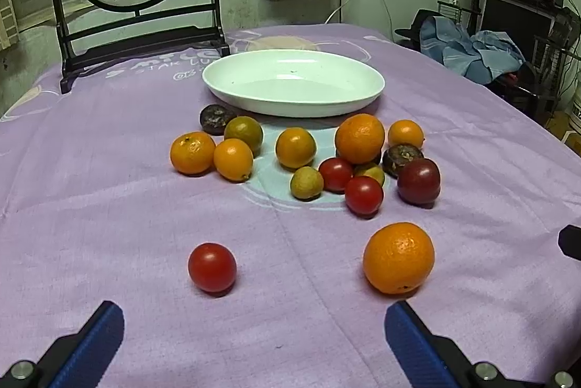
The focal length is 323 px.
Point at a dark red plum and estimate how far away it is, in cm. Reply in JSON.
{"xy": [419, 181], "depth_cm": 23.2}
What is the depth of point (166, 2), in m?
1.04
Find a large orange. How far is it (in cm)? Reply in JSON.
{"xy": [398, 257], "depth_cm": 16.5}
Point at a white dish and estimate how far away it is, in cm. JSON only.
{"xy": [232, 80], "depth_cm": 45.9}
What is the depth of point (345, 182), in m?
0.26
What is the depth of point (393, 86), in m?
0.45
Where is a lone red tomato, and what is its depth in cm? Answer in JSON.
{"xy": [212, 268], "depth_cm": 18.3}
